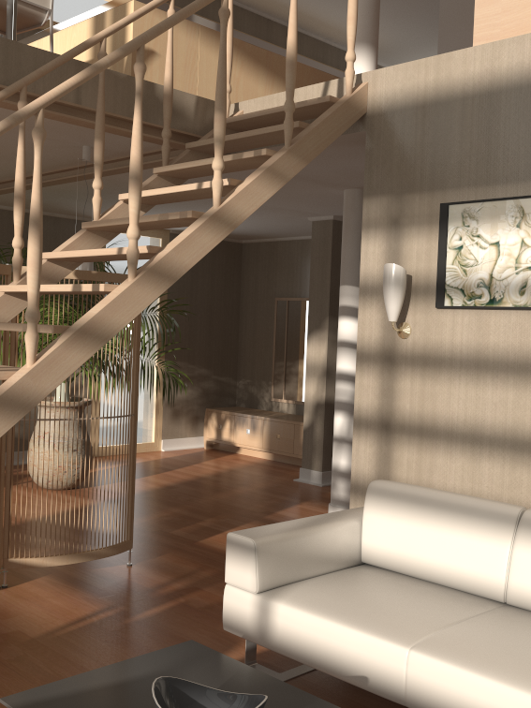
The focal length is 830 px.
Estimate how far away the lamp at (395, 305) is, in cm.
396.9
